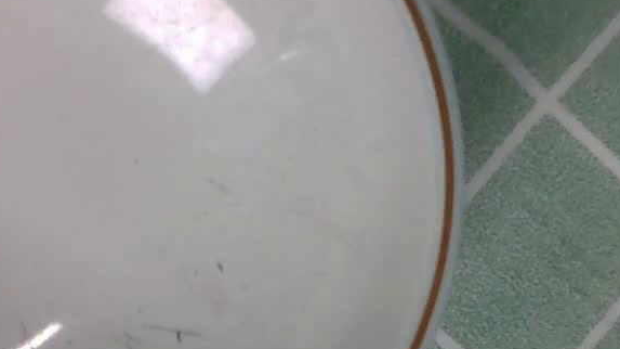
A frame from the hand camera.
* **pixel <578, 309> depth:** 8.0 inches
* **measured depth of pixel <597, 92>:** 7.8 inches
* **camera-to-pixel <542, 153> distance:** 7.8 inches
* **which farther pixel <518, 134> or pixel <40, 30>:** Pixel <518, 134>
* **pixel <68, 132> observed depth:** 6.8 inches
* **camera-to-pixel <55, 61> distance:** 6.7 inches
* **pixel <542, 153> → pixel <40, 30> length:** 3.9 inches
